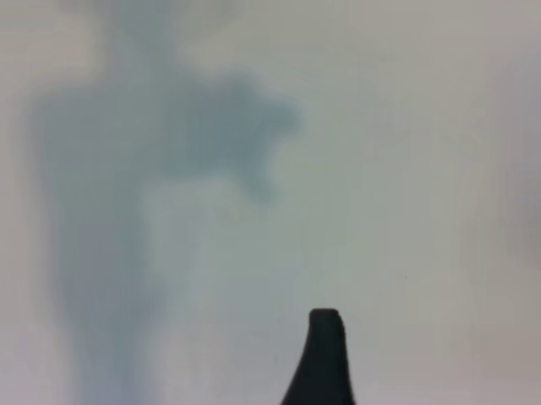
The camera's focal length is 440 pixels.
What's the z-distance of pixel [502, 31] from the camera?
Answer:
~0.301 m
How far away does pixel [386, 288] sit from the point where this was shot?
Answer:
~0.276 m
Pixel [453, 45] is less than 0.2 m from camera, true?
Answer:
no
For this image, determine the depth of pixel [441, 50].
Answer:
~0.298 m
